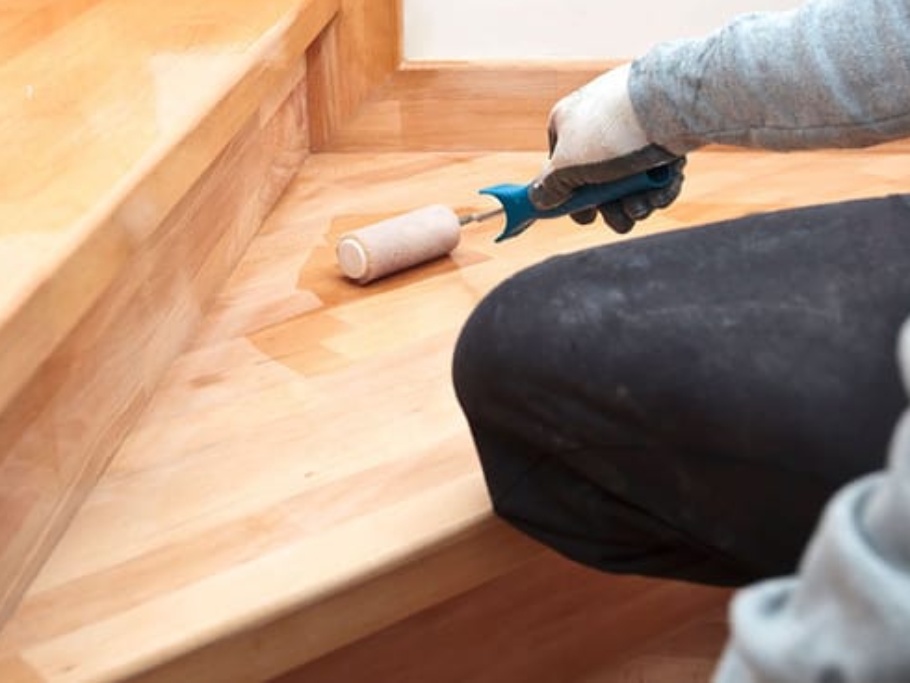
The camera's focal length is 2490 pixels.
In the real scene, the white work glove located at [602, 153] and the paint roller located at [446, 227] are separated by 0.38 m, point to point.
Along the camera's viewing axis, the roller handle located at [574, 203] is 1.95 m out.
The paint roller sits 2.20 m from the camera.
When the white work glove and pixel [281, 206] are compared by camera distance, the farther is pixel [281, 206].
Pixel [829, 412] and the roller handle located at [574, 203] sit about 0.51 m from each other.
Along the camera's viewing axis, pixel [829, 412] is 1.48 m out.
